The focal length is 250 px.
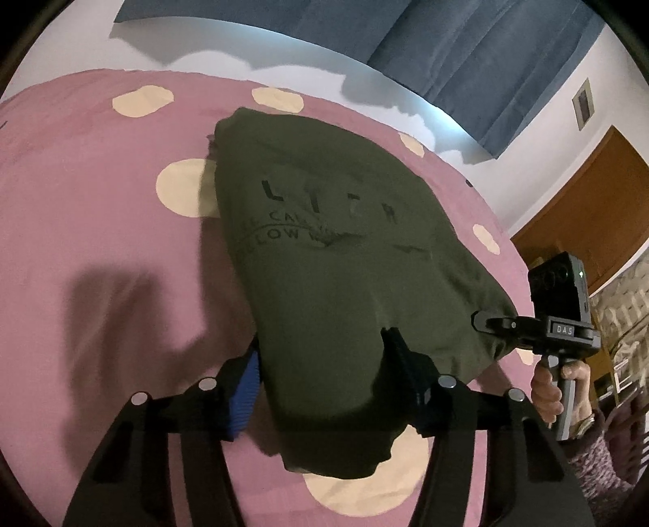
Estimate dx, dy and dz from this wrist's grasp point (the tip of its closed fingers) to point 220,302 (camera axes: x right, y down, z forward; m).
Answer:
(-0.071, -0.015, 0.028)

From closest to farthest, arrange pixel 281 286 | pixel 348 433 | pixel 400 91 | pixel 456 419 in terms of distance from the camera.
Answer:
pixel 456 419, pixel 348 433, pixel 281 286, pixel 400 91

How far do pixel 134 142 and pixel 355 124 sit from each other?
0.43 m

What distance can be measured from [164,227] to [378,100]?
31.59 inches

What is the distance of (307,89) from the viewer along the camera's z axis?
0.59m

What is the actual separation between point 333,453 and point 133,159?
11.60 inches

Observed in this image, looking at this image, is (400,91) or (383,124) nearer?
(383,124)

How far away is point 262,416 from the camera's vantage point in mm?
129

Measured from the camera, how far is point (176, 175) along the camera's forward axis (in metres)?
0.20

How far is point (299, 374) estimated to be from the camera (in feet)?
0.32

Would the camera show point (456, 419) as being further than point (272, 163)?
No

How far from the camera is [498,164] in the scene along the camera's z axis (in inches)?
41.70

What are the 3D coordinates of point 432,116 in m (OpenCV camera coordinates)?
(0.418, -0.604, 0.758)

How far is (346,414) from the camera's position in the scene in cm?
8.7

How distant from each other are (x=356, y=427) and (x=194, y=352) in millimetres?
104

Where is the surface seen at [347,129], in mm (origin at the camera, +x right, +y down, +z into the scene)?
(47, -285, 434)

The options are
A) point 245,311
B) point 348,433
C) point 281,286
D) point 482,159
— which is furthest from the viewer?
point 482,159

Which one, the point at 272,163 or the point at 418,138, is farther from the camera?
the point at 418,138

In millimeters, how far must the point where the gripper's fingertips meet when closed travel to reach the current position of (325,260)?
42

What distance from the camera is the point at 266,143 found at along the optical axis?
19.1 centimetres

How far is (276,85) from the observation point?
1.833 ft

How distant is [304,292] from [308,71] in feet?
2.39

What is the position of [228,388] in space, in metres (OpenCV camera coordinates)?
(-0.033, 0.040, 0.074)

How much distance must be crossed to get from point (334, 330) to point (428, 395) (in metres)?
0.05

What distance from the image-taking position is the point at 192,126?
0.798ft

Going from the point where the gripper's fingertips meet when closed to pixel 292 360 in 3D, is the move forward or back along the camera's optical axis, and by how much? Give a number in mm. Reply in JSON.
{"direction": "back", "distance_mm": 31}

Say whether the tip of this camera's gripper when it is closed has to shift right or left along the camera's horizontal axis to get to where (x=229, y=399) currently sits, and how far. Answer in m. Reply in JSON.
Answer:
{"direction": "left", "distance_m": 0.031}
